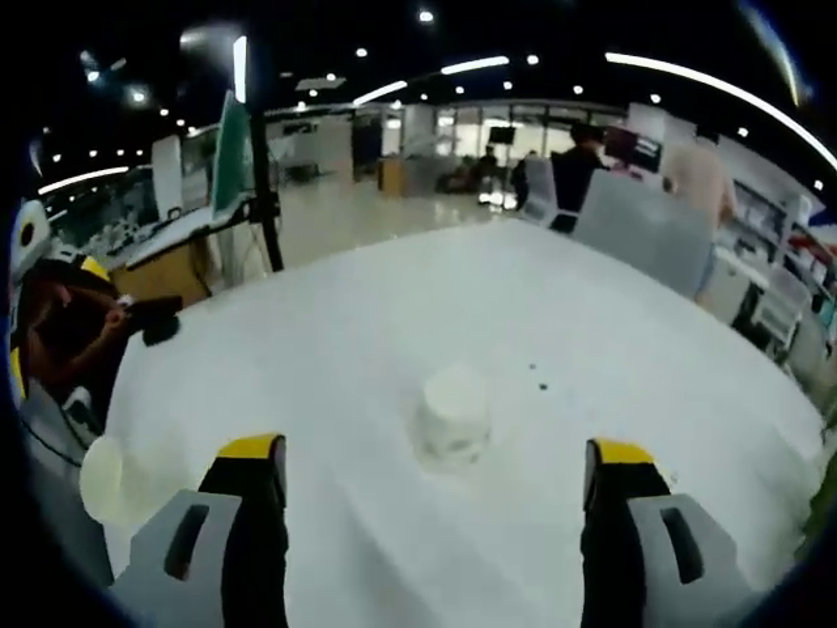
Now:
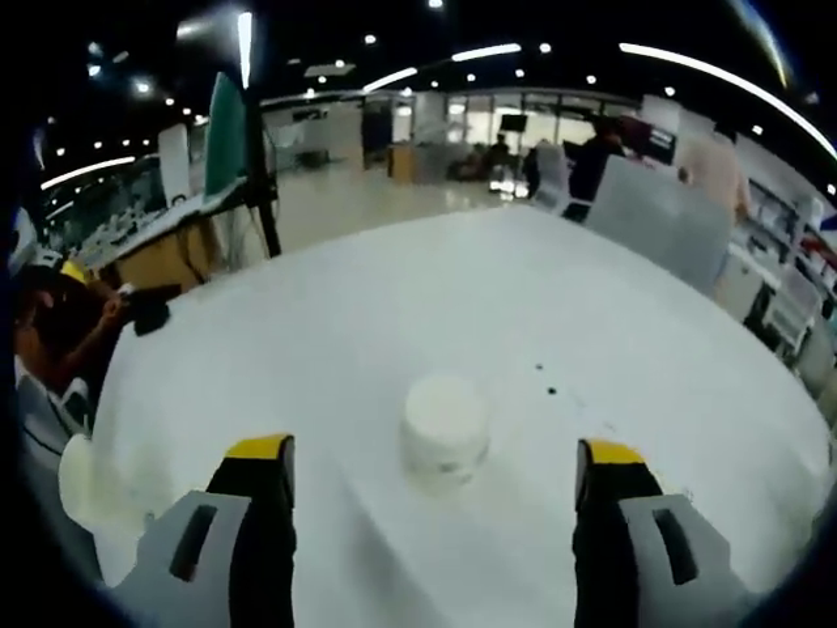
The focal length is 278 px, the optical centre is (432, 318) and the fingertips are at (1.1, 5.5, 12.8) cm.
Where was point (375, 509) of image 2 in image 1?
[375, 509]
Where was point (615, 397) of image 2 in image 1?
[606, 393]
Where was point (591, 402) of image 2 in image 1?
[583, 398]
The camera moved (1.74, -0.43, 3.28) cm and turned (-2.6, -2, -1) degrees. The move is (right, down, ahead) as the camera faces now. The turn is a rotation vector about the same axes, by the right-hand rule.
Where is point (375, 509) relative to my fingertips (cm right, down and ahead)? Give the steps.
In image 1: (375, 509)
Lens distortion: too large to triangulate
Depth ≈ 16.7 cm
Right of the camera ≈ -4.2 cm
Down from the camera ≈ 14.1 cm
From the fingertips = (right, down, depth) − fingertips = (-4.2, 14.1, 16.7) − (1.1, 5.5, 12.8) = (-5.3, 8.6, 3.9) cm
Between the fingers? no
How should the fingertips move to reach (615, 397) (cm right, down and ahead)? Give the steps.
In image 1: (606, 393)
Lens distortion: significant, but it mostly cancels in the depth
Corrected for the turn = (606, 393) rotated by (2.6, 2, 1) degrees = (616, 384)
Shift in y = 384 − 397 = -13 px
Pixels from centre = 384 − 318 = 66 px
Depth = (focal length × move down − pixels from centre × move ahead) / shift = (278 × (-0.43) − 66 × 3.28) / (-13) = (-119.54 − 216.48) / (-13) = -336.02 / (-13) = 25.8 cm
Right of the camera ≈ 20.8 cm
Down from the camera ≈ 8.9 cm
From the fingertips = (right, down, depth) − fingertips = (20.8, 8.9, 25.8) − (1.1, 5.5, 12.8) = (19.7, 3.4, 13.0) cm
Between the fingers? no
